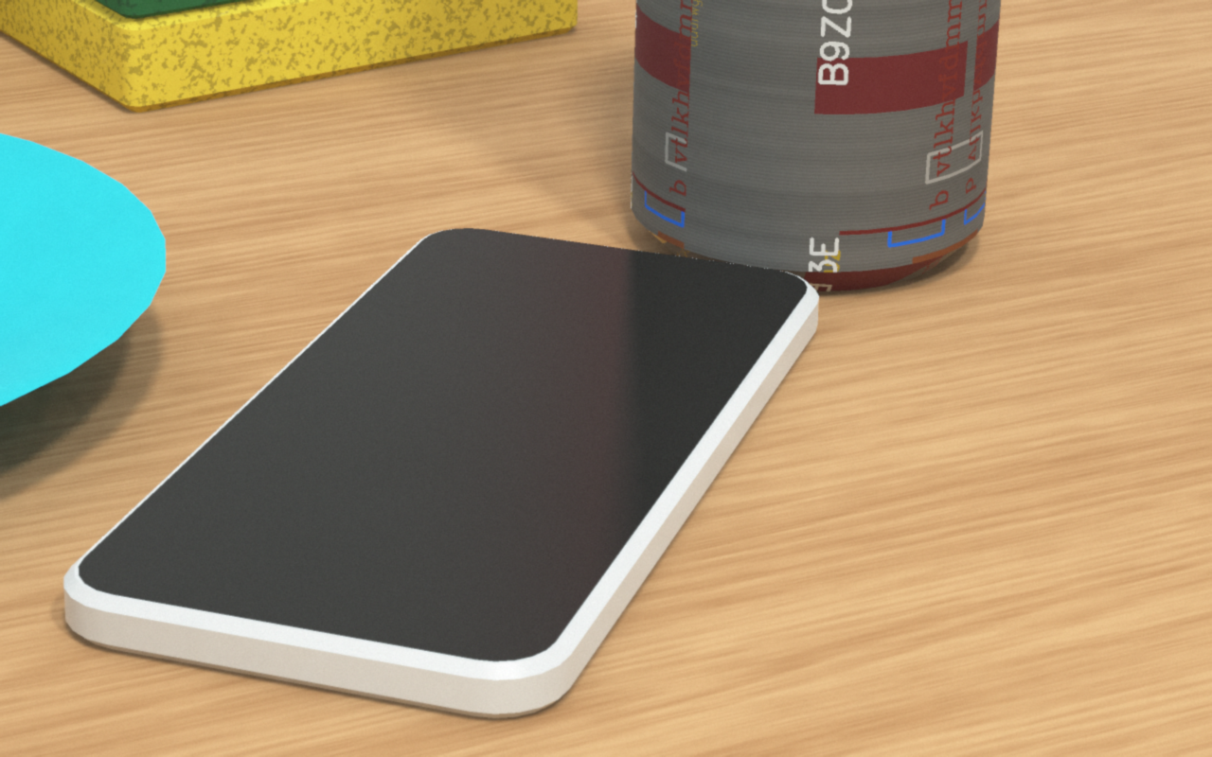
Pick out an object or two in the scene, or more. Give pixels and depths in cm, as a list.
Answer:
- phone [454, 475]: 45.0 cm

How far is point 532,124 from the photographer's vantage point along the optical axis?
2.025ft

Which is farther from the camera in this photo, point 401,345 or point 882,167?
point 882,167

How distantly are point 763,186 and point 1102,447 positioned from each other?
7.9cm

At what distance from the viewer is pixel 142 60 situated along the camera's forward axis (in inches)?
24.10

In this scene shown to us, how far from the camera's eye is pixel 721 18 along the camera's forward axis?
520 mm

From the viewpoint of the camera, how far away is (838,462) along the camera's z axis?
47.7cm

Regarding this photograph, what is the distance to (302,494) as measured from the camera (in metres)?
0.44

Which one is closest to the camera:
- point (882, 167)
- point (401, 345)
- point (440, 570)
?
point (440, 570)

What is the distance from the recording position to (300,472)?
17.72 inches

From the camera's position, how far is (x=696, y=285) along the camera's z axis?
520 mm

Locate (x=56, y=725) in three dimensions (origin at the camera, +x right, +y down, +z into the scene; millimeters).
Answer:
(-70, 44, 399)

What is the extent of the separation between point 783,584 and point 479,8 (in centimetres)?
24.5

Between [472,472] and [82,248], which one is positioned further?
[82,248]

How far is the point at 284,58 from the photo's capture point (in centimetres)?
63.1

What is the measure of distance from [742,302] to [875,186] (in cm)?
3.4

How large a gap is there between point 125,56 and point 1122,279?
201 mm

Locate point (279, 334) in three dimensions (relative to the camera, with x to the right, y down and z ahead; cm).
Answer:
(-5.4, -0.7, 51.8)
